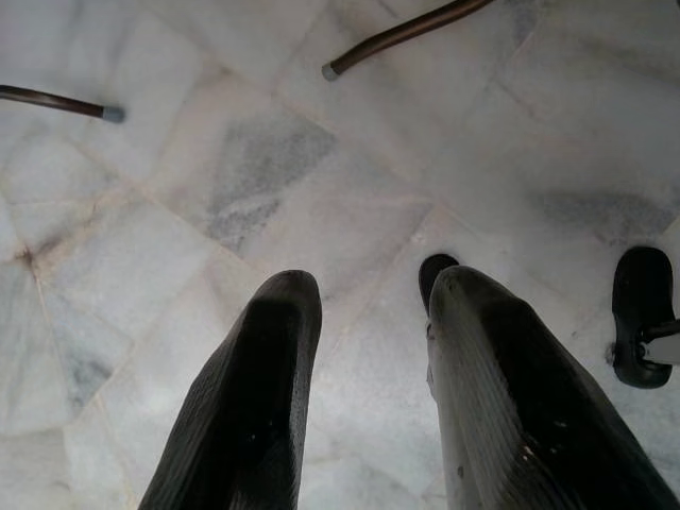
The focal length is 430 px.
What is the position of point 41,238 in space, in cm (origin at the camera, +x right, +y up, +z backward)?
(-54.6, 3.0, -78.6)

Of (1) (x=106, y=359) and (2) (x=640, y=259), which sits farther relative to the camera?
(1) (x=106, y=359)

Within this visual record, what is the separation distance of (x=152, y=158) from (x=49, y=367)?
16.94 inches

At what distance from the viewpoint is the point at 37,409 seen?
2.622 ft

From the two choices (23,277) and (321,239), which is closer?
(321,239)

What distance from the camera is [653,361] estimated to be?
58.2cm

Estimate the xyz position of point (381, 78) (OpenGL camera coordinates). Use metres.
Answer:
(0.063, 0.273, -0.664)

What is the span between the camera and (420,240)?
0.661 meters

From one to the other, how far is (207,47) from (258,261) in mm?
369

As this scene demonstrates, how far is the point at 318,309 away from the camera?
0.095 metres

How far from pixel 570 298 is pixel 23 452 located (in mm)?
994

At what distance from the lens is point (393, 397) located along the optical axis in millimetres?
675

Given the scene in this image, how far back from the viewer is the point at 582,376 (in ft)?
0.208

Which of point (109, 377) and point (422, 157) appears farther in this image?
point (109, 377)

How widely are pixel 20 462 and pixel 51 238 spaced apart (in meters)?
0.427

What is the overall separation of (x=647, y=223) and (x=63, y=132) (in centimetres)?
97.4

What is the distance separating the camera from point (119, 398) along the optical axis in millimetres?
766

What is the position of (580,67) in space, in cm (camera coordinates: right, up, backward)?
(34.6, 27.1, -61.9)

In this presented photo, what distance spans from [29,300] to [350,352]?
1.977 feet

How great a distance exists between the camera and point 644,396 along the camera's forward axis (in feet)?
2.022

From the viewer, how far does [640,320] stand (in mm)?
596
